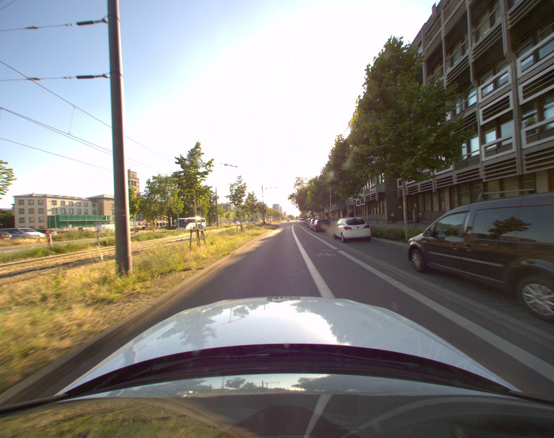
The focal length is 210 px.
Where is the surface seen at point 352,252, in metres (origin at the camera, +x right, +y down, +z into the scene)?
(3.14, 1.53, 9.14)

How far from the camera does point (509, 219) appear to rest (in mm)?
3360

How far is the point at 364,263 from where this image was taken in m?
6.99

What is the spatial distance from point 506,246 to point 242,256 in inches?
308

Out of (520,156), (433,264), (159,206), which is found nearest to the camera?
(433,264)

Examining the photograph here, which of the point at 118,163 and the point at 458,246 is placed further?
the point at 118,163

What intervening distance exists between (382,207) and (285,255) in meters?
24.0

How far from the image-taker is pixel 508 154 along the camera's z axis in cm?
1368

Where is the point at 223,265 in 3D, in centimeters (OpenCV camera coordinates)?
(-201, 164, 721)

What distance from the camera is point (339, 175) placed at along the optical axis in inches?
806

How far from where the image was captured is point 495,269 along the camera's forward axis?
3.53 metres

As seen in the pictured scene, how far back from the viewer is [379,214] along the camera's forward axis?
2961 centimetres

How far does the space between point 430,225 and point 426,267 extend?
1087 millimetres

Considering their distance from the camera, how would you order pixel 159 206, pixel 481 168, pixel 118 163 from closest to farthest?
1. pixel 118 163
2. pixel 481 168
3. pixel 159 206

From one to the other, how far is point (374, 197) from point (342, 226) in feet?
71.0

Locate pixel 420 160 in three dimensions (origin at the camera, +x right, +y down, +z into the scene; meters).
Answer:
(7.11, -2.87, 10.54)

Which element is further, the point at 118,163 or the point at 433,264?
the point at 118,163

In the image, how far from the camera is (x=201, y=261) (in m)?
7.49

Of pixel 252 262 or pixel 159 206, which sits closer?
pixel 252 262

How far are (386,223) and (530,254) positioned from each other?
26415 millimetres

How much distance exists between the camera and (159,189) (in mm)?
74041

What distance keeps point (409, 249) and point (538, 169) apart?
1167 centimetres

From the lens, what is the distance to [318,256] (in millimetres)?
8637
